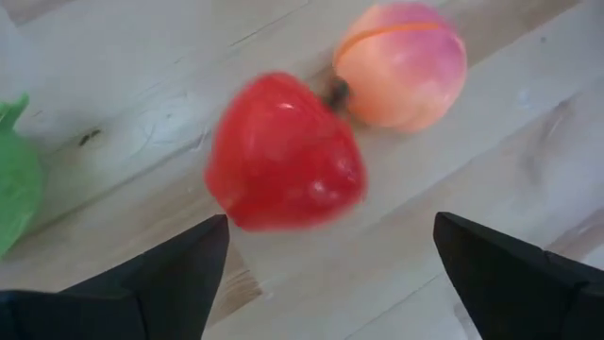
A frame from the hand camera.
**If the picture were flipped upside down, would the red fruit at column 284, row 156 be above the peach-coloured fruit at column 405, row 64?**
Yes.

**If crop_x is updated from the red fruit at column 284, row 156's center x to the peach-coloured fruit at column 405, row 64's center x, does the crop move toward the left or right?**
Right.

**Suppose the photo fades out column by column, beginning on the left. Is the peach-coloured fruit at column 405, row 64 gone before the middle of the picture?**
No.

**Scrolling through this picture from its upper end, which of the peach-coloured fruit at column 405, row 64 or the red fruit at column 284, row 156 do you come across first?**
The peach-coloured fruit.

